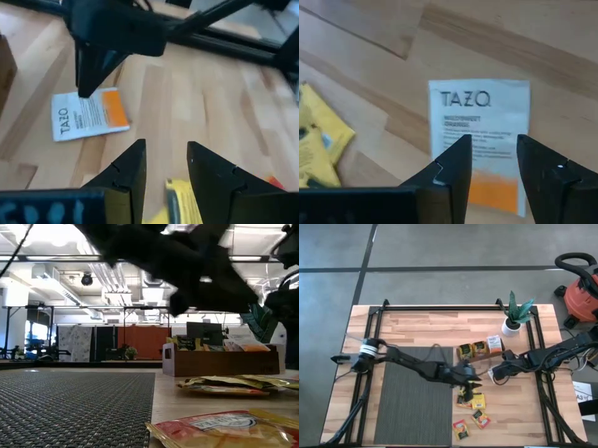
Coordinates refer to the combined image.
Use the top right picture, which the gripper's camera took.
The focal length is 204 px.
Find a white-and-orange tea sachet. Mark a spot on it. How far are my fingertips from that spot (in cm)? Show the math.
Where the fingertips would meet: at (498, 146), depth ≈ 10.9 cm
White-and-orange tea sachet: at (479, 106), depth ≈ 13.3 cm
Ahead = object depth − fingertip depth = 13.3 − 10.9 = 2.4 cm
Right of the fingertips ≈ -1.0 cm
Down from the fingertips ≈ -2.2 cm
Distance = √(ahead² + right² + down²) = √(2.4² + (-1.0)² + (-2.2)²) = 3.4 cm
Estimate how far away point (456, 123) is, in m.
0.14
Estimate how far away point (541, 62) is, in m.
0.12
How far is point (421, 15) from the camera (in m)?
0.14
